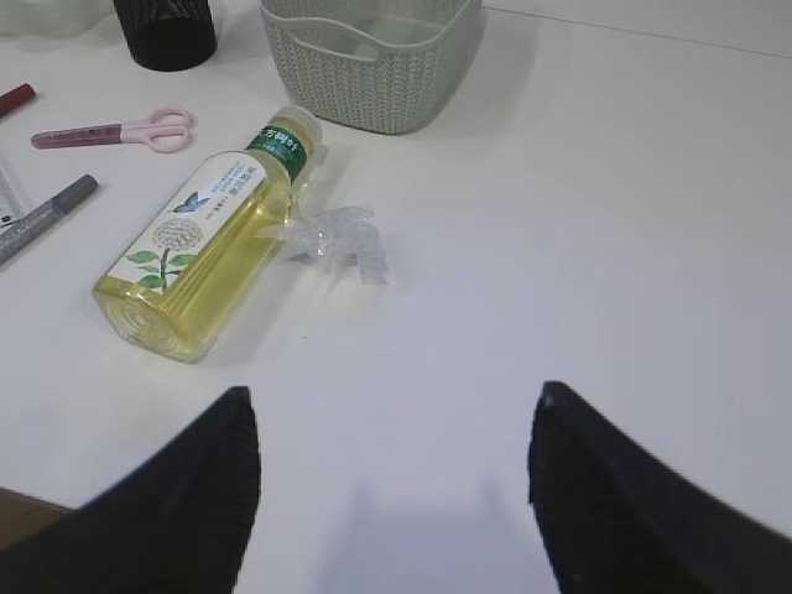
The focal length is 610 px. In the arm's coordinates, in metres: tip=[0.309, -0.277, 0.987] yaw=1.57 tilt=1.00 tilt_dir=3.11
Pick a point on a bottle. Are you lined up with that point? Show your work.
Bottle: pixel (168, 296)
Where the gripper would land, going straight down: (360, 563)
Gap right in the picture ≈ -0.109 m
Gap up in the picture ≈ 0.129 m
Picture right, in the arm's axes = (cos(yaw), sin(yaw)) = (cos(1.57), sin(1.57)) = (0.001, 1.000)
Picture up, in the arm's axes = (-sin(yaw), cos(yaw)) = (-1.000, 0.001)
Move = gap right × picture right + gap up × picture up = -0.109 × (0.001, 1.000) + 0.129 × (-1.000, 0.001) = (-0.129, -0.109) m
Target = tip + move = (0.309, -0.277) + (-0.129, -0.109) = (0.180, -0.386) m
Distance to move = √((-0.129)² + (-0.109)²) = 0.169 m
Lined up (within 0.02 m)? 0.169 ≥ 0.02, so no
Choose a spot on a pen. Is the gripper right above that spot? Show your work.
Pen: pixel (29, 228)
Where the gripper would land, going straight down: (360, 563)
Gap right in the picture ≈ -0.234 m
Gap up in the picture ≈ 0.218 m
Picture right, in the arm's axes = (cos(yaw), sin(yaw)) = (cos(1.57), sin(1.57)) = (0.001, 1.000)
Picture up, in the arm's axes = (-sin(yaw), cos(yaw)) = (-1.000, 0.001)
Move = gap right × picture right + gap up × picture up = -0.234 × (0.001, 1.000) + 0.218 × (-1.000, 0.001) = (-0.218, -0.234) m
Target = tip + move = (0.309, -0.277) + (-0.218, -0.234) = (0.091, -0.511) m
Distance to move = √((-0.218)² + (-0.234)²) = 0.320 m
Lined up (within 0.02 m)? 0.320 ≥ 0.02, so no
